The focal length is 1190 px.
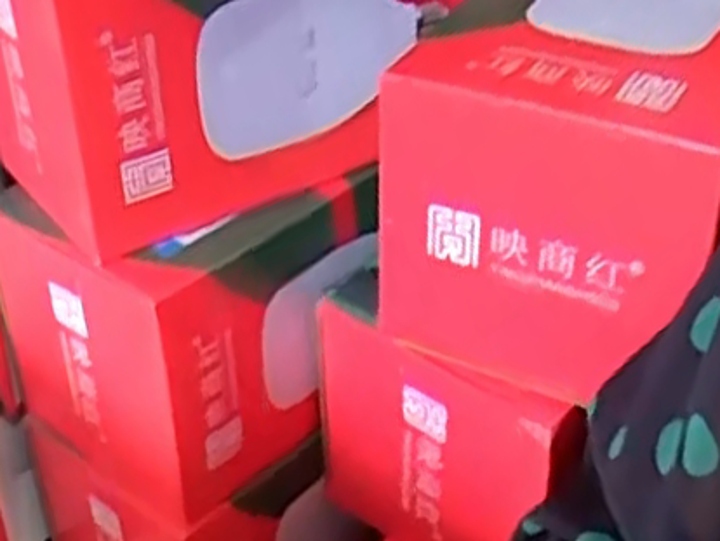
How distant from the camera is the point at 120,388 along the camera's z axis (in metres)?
0.533

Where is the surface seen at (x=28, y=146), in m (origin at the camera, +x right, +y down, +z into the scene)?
(-0.145, -0.054, 0.511)

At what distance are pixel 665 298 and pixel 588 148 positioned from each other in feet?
0.202

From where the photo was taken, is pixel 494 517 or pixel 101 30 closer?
pixel 101 30

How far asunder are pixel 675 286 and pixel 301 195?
0.178m

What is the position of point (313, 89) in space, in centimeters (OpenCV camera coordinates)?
(-2.0, -7.9, 52.0)

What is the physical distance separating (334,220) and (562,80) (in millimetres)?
146

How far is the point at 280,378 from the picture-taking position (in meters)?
0.555

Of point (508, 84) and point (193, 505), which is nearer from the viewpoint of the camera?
point (508, 84)

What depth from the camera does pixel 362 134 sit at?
1.793 feet

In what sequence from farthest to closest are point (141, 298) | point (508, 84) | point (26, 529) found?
point (26, 529)
point (141, 298)
point (508, 84)

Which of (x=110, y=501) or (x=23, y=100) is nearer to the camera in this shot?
(x=23, y=100)

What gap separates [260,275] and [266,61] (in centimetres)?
9.2

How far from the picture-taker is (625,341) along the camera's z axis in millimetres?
455

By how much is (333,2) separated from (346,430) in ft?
0.675

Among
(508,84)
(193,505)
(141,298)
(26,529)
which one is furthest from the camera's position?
(26,529)

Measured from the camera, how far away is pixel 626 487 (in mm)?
369

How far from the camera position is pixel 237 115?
0.500 meters

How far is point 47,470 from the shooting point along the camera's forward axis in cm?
66.1

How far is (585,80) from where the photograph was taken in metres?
0.437

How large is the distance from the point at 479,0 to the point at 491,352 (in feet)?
0.490

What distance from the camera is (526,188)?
442 mm

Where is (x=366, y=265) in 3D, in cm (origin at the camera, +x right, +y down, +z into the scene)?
(0.3, -0.2, 56.1)
